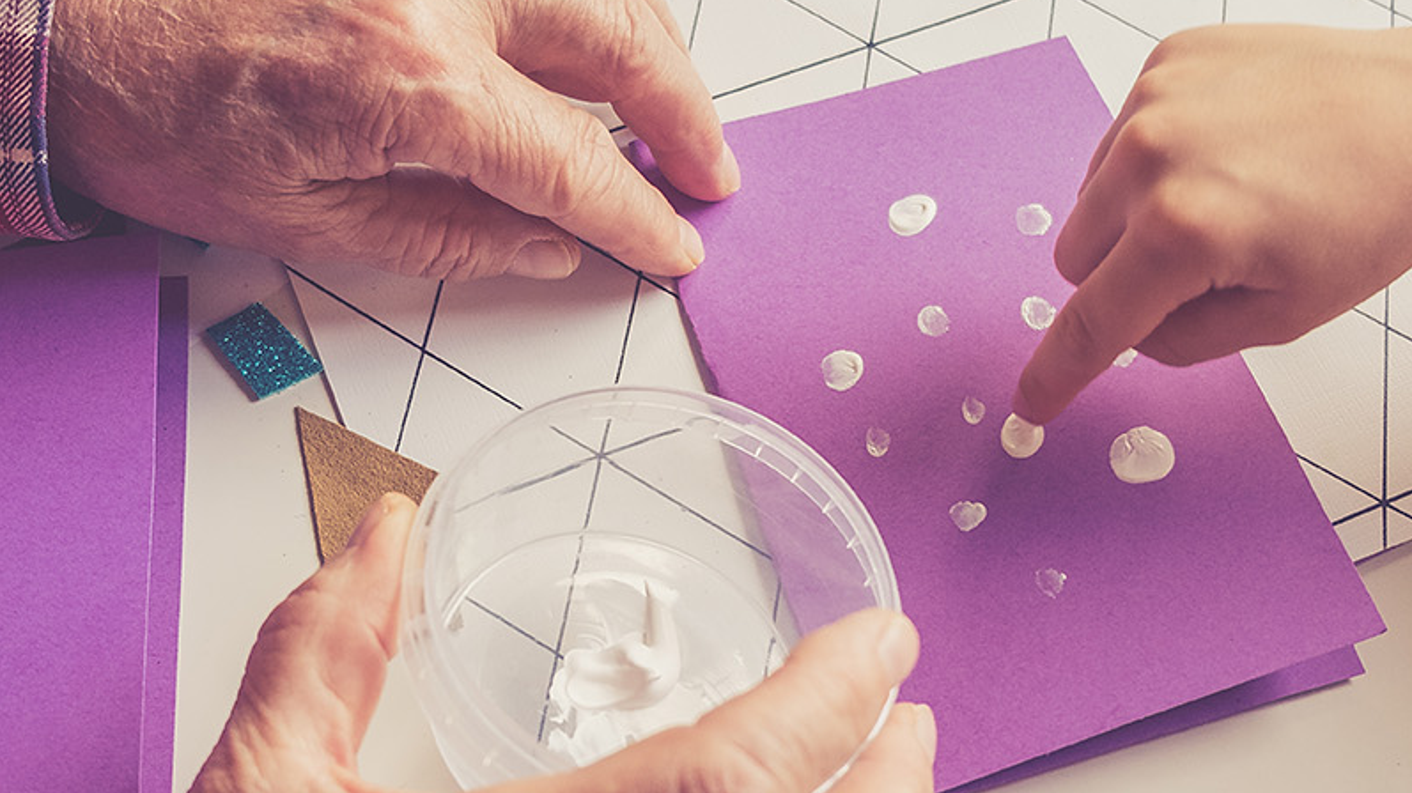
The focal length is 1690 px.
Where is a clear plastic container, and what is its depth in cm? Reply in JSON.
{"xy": [620, 574], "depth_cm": 36.1}
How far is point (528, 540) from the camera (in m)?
0.362
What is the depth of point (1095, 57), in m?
0.424
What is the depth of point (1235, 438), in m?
0.378
